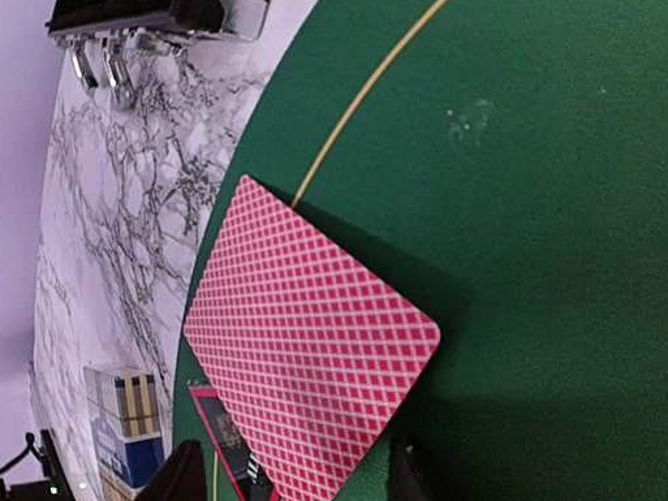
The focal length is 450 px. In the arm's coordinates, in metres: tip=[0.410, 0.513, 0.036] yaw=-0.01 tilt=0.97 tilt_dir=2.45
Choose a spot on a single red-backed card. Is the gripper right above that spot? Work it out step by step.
Single red-backed card: at (305, 361)
Where the gripper would land: (315, 453)
Error right in the image ≈ -0.007 m
Error up in the image ≈ 0.022 m
Image right, in the arm's axes = (cos(yaw), sin(yaw)) = (cos(-0.01), sin(-0.01)) = (1.000, -0.010)
Image up, in the arm's axes = (-sin(yaw), cos(yaw)) = (0.010, 1.000)
Move = error right × image right + error up × image up = -0.007 × (1.000, -0.010) + 0.022 × (0.010, 1.000) = (-0.007, 0.022) m
New position = tip + move = (0.410, 0.513) + (-0.007, 0.022) = (0.403, 0.535) m
Distance to move = √((-0.007)² + 0.022²) = 0.023 m
Lined up (within 0.02 m)? 0.023 ≥ 0.02, so no
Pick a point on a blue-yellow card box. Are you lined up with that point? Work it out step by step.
Blue-yellow card box: at (129, 424)
Where the gripper would land: (315, 453)
Error right in the image ≈ -0.127 m
Error up in the image ≈ -0.028 m (as if seen from straight overhead; perspective puts the point's pixel above the landing spot)
Image right, in the arm's axes = (cos(yaw), sin(yaw)) = (cos(-0.01), sin(-0.01)) = (1.000, -0.010)
Image up, in the arm's axes = (-sin(yaw), cos(yaw)) = (0.010, 1.000)
Move = error right × image right + error up × image up = -0.127 × (1.000, -0.010) + (-0.028) × (0.010, 1.000) = (-0.127, -0.027) m
New position = tip + move = (0.410, 0.513) + (-0.127, -0.027) = (0.283, 0.486) m
Distance to move = √((-0.127)² + (-0.027)²) = 0.130 m
Lined up (within 0.02 m)? 0.130 ≥ 0.02, so no
